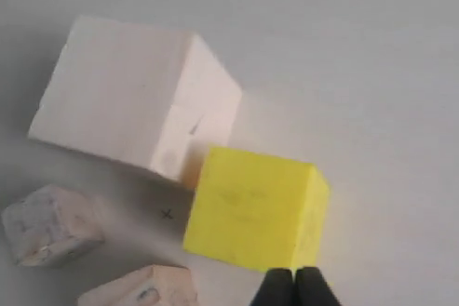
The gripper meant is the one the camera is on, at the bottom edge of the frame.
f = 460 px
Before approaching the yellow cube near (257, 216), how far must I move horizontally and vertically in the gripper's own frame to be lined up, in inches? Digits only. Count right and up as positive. [-0.6, -1.0]
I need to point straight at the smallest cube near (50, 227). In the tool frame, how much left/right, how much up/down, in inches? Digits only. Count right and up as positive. [-5.7, -2.2]
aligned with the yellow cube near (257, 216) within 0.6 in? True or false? false
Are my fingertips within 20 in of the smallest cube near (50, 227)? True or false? true
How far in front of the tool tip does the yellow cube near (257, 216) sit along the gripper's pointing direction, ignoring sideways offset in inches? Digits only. 4.3
